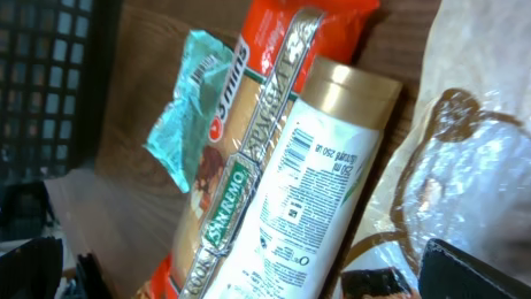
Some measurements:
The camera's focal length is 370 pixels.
<question>Consider two claims. First: the snack pack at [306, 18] is farther from the lens than the green packet at [178, 135]. Second: the green packet at [178, 135] is farther from the lens than the snack pack. Which one is correct, the second claim or the first claim?</question>
<answer>the second claim</answer>
<question>Supposing the image were spun a quarter turn four times, would the green packet at [178, 135] lie to the left or right of the snack pack?</question>
<answer>left</answer>
<question>Would an arrow drawn from the gripper pointing away from the green packet at [178, 135] aim to the left or right?</question>
<answer>right</answer>
